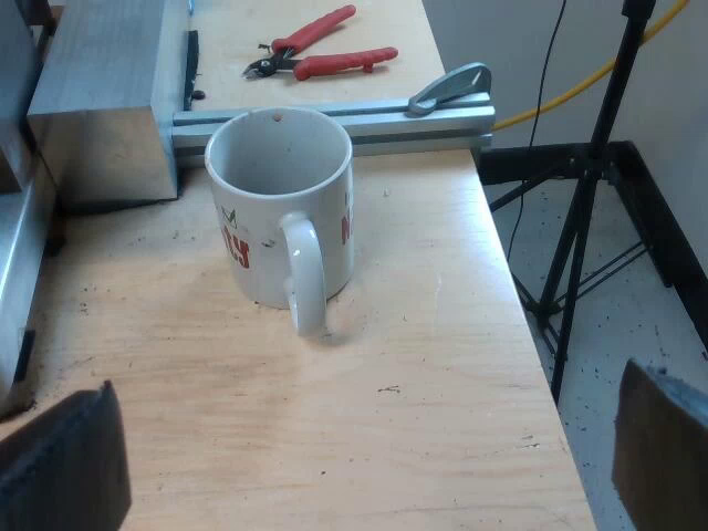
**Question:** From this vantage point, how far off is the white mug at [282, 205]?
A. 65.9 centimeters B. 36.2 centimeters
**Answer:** B

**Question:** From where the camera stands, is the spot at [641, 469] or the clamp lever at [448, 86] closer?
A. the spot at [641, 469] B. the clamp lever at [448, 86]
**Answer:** A

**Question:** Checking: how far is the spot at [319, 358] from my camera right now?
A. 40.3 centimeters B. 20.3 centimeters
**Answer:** A

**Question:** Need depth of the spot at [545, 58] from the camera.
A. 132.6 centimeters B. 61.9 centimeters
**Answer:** A

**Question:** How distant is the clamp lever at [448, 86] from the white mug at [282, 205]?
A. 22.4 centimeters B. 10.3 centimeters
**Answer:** A

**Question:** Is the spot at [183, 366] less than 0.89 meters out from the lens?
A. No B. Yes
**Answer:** B

